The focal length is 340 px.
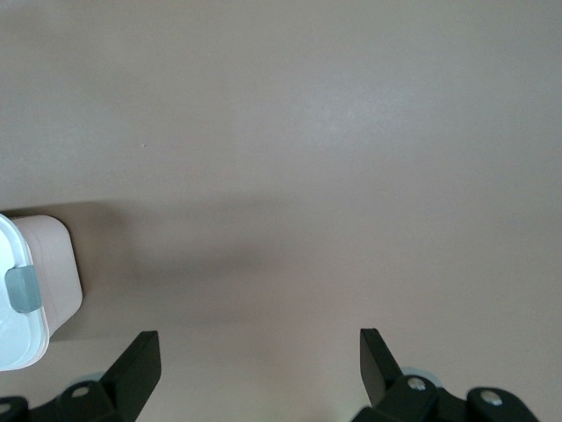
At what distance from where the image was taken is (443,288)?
0.611m

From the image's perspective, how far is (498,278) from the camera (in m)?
0.603

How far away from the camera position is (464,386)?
646mm

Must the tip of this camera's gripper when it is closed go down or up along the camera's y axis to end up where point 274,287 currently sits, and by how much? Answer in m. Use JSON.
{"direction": "down", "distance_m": 0.076}

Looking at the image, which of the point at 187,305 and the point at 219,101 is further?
the point at 187,305

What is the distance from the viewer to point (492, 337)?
625 mm

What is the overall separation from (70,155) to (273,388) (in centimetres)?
57.1

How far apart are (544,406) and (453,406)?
774mm

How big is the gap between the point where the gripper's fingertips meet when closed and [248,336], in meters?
0.511

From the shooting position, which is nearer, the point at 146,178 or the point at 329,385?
the point at 146,178

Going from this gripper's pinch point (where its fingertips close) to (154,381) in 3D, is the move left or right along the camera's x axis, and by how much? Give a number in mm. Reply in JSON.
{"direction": "left", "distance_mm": 48}

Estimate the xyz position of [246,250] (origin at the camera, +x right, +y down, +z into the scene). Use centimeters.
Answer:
(-6.6, 6.7, 60.9)

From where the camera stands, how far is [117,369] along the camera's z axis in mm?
118

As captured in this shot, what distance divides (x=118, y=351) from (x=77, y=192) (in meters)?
0.314

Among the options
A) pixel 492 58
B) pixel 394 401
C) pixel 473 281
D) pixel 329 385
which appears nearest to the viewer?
pixel 394 401

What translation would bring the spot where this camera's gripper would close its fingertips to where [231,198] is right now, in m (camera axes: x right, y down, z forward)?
(-0.079, -0.084, 0.429)

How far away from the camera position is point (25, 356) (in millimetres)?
491

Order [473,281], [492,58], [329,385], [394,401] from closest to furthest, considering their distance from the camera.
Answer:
[394,401] → [492,58] → [473,281] → [329,385]

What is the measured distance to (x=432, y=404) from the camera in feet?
0.316

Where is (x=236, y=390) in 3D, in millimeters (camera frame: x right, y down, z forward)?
(-91, 350, 664)

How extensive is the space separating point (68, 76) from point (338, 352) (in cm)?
68.1

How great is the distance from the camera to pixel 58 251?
557mm

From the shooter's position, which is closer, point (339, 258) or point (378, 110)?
point (378, 110)

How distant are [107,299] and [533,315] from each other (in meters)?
0.788

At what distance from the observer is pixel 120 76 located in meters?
0.561

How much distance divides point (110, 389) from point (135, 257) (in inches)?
21.56

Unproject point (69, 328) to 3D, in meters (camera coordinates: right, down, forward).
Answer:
(-0.411, 0.224, 0.649)
